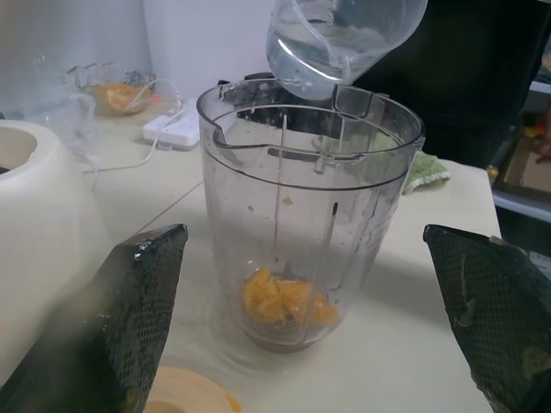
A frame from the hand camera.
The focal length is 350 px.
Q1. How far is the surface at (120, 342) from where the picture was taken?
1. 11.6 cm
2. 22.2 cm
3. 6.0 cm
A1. 3

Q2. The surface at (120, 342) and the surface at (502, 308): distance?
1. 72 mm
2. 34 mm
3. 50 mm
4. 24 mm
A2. 1

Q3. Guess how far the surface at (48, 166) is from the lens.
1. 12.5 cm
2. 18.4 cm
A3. 2

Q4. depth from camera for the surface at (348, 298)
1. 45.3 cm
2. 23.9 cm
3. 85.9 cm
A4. 2

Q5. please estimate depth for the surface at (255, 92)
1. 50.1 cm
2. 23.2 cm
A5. 2

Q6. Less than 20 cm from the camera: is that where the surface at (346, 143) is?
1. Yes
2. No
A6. 2

